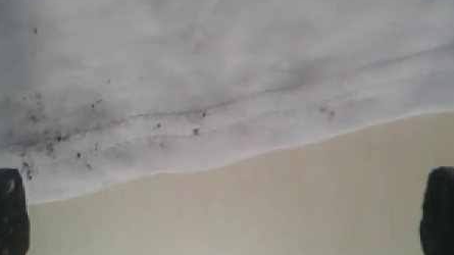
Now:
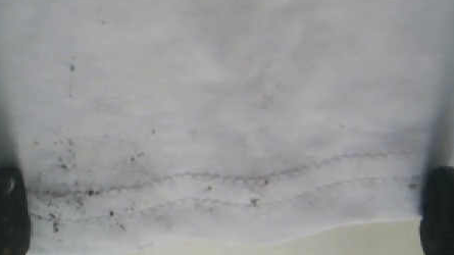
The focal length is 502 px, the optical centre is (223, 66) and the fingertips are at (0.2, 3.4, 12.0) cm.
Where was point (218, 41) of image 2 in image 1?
[155, 1]
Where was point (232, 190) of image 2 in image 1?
[177, 124]
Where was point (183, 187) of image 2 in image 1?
[137, 128]
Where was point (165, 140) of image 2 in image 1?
[119, 87]
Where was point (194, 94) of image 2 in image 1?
[139, 47]
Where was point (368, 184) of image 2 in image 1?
[289, 112]
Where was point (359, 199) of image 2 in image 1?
[283, 126]
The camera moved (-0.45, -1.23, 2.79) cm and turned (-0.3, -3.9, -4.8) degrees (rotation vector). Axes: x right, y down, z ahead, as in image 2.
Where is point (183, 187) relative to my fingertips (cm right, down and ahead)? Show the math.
In image 1: (137, 128)
Lens distortion: small
With the camera's turn undone = (137, 128) rotated by (0.3, 3.9, 4.8) degrees = (167, 119)
Parallax in y = 119 - 187 = -68 px
Pixels from centre = 119 - 66 = 53 px
Depth = (focal length * move down - pixels from centre * move ahead) / parallax = (502 * (-1.23) - 53 * 2.79) / (-68) = (-617.46 - 147.87) / (-68) = -765.33 / (-68) = 11.3 cm
Right of the camera = (x - centre x) * depth / focal length = (183 - 223) * 11.3 / 502 = -0.9 cm
Down from the camera = (y - centre y) * depth / focal length = (187 - 66) * 11.3 / 502 = 2.7 cm
Offset = (right, down, depth) - fingertips = (-0.9, 2.7, 11.3) - (0.2, 3.4, 12.0) = (-1.1, -0.7, -0.7) cm
Would the fingertips close on that exact spot? yes
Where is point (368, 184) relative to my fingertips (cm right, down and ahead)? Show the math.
In image 1: (289, 112)
Lens distortion: small
With the camera's turn undone = (289, 112) rotated by (0.3, 3.9, 4.8) degrees = (320, 117)
Parallax in y = 117 - 184 = -67 px
Pixels from centre = 117 - 66 = 51 px
Depth = (focal length * move down - pixels from centre * move ahead) / parallax = (502 * (-1.23) - 51 * 2.79) / (-67) = (-617.46 - 142.29) / (-67) = -759.75 / (-67) = 11.3 cm
Right of the camera = (x - centre x) * depth / focal length = (368 - 223) * 11.3 / 502 = 3.3 cm
Down from the camera = (y - centre y) * depth / focal length = (184 - 66) * 11.3 / 502 = 2.7 cm
Offset = (right, down, depth) - fingertips = (3.3, 2.7, 11.3) - (0.2, 3.4, 12.0) = (3.1, -0.7, -0.7) cm
Would the fingertips close on that exact spot? maybe
